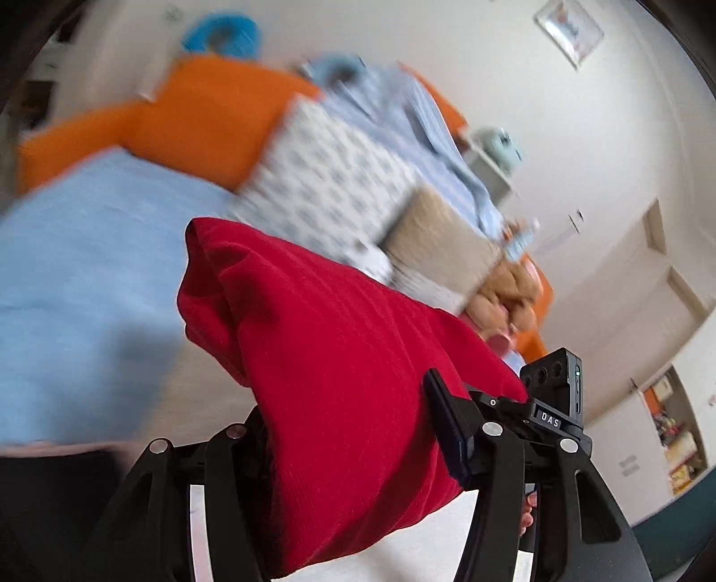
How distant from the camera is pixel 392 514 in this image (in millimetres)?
84

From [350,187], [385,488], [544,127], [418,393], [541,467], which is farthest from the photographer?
[544,127]

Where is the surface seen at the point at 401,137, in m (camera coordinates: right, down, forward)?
(0.138, -0.558, 0.778)

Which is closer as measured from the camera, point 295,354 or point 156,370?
point 295,354

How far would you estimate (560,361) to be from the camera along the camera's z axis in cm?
22.3

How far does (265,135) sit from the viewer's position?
2.163 feet

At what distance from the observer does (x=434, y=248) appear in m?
0.783

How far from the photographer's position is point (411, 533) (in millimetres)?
370

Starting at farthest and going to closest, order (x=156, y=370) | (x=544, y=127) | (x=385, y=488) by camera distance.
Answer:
1. (x=544, y=127)
2. (x=156, y=370)
3. (x=385, y=488)

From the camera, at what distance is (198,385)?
382mm

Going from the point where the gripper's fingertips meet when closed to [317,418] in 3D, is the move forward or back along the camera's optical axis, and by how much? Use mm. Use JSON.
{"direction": "back", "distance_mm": 51}

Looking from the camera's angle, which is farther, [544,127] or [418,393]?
[544,127]

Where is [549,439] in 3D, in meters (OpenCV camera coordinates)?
(0.155, 0.107, 0.168)

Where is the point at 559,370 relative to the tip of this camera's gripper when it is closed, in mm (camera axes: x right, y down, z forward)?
(201, 27, 91)

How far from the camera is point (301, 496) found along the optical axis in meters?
0.062

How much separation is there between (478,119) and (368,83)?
0.475m

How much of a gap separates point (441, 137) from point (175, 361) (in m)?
1.022

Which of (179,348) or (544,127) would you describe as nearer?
(179,348)

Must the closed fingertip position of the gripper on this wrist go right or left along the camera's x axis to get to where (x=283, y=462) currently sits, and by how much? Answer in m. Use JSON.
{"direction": "left", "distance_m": 0.021}

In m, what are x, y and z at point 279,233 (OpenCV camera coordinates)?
(-0.211, -0.197, 0.694)

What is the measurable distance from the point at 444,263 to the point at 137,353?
31.68 inches

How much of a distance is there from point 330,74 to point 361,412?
1104 mm

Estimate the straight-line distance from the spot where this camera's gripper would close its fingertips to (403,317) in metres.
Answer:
0.040

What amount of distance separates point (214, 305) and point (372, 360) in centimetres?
6.7

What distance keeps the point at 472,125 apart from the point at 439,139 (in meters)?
0.252

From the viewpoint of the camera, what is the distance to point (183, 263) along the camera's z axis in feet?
1.669

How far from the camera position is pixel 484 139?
889 millimetres
